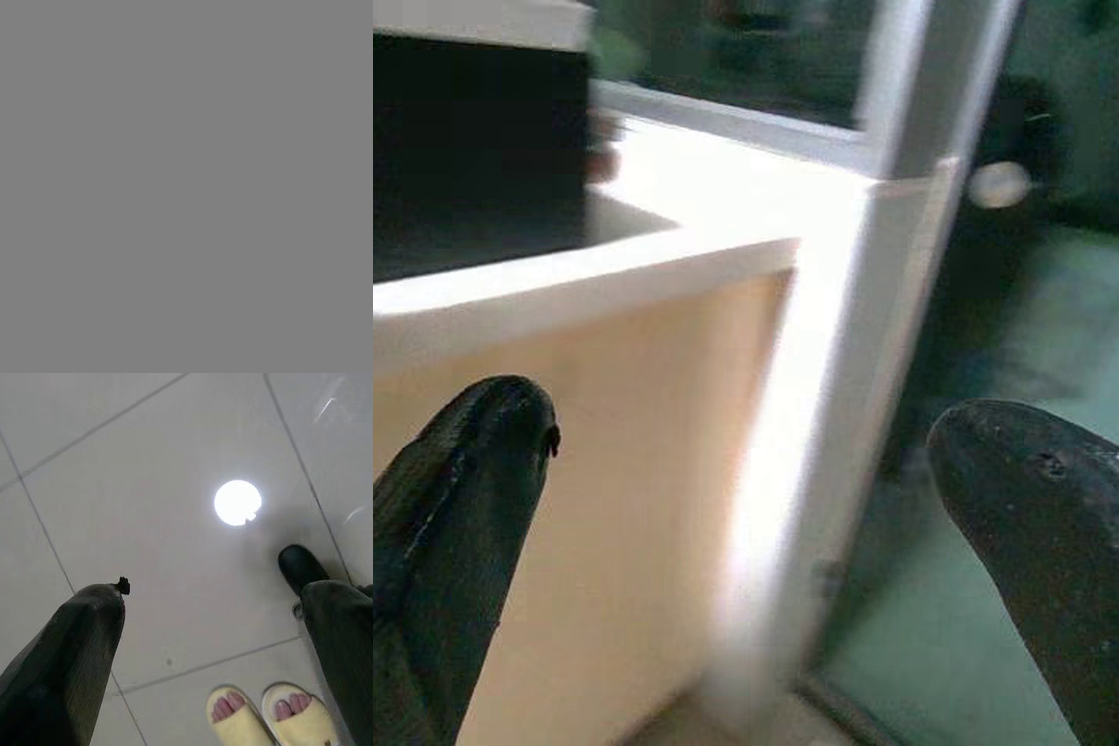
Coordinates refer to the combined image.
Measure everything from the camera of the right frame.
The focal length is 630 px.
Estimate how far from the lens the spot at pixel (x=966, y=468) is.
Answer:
around 9.5 cm
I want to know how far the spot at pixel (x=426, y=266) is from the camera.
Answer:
around 40.1 cm
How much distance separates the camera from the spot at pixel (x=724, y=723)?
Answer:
around 91.6 cm
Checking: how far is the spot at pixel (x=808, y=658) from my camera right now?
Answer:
around 93.9 cm
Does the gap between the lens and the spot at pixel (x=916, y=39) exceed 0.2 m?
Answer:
yep
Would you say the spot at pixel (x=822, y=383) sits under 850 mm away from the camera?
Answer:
yep
